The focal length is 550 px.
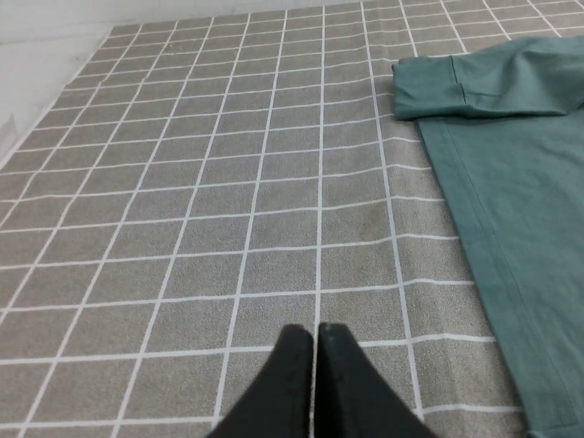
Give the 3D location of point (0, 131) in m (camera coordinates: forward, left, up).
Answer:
(0.533, 0.278, 0.083)

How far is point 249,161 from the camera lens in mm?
440

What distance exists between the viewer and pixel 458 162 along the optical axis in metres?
0.39

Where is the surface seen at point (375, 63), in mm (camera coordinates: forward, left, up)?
(554, -84, 157)

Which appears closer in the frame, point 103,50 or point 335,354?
point 335,354

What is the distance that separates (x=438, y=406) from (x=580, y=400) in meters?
0.06

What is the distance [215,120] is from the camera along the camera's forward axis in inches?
19.74

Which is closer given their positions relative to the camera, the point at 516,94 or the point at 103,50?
the point at 516,94

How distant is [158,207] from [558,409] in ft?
0.94

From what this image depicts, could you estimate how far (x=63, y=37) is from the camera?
73.0cm

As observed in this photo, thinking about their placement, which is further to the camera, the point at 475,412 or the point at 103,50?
the point at 103,50

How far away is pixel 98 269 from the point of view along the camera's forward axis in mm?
359

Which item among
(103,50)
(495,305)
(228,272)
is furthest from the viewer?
(103,50)

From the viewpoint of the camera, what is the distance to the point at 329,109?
49.1cm

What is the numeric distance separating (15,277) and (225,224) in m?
0.14

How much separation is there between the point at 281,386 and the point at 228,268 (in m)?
0.26

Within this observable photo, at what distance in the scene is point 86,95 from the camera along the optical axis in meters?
0.58

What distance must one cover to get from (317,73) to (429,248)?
28.2 cm

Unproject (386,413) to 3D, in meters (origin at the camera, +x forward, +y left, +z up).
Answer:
(0.079, -0.014, -0.028)

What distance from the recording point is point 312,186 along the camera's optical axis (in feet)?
1.32

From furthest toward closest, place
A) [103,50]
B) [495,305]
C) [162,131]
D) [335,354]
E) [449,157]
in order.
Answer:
1. [103,50]
2. [162,131]
3. [449,157]
4. [495,305]
5. [335,354]

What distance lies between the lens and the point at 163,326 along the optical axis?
1.028ft

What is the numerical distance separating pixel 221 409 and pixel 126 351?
2.77 inches
